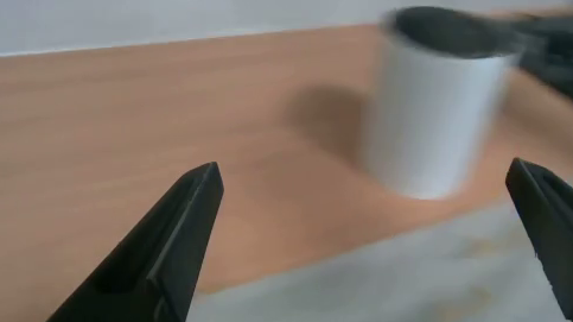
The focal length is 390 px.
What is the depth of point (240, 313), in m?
0.436
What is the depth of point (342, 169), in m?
0.533
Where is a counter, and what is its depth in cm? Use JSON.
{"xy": [138, 127], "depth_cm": 56.1}
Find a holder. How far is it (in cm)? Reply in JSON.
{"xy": [434, 102], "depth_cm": 41.4}
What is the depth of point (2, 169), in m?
0.476
